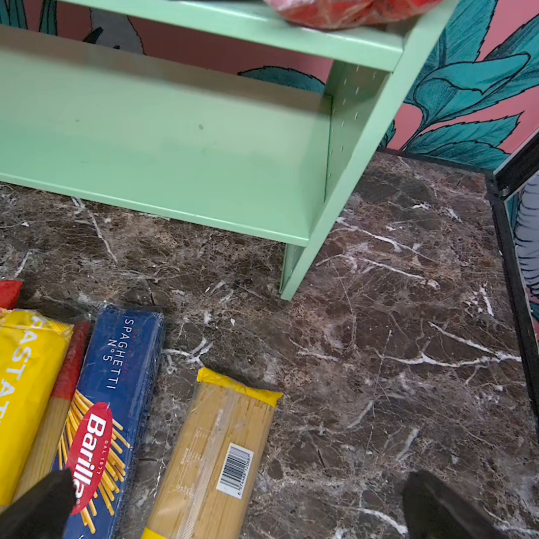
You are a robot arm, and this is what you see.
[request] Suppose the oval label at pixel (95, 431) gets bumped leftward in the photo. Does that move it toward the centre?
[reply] No.
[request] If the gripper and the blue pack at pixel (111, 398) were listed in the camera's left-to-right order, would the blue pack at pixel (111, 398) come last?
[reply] No.
